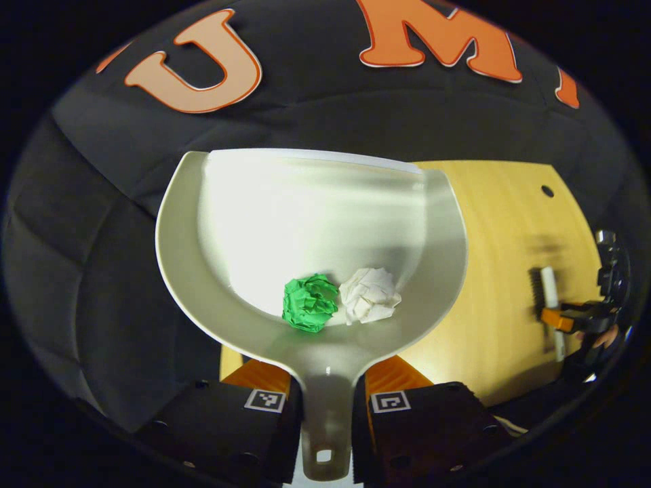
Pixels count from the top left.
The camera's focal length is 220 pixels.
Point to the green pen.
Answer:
This photo doesn't show any green pen.
Along the viewing direction, how far away is the dustpan at pixel column 312, row 236?
Answer:
approx. 156 millimeters
Guess how far point column 258, row 227 is from the lens.
Answer:
approx. 151 millimeters
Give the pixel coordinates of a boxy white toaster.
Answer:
I don't see the boxy white toaster anywhere in the frame.
Any idea how far point column 285, row 374 is from point column 272, row 260?
Answer:
approx. 88 millimeters
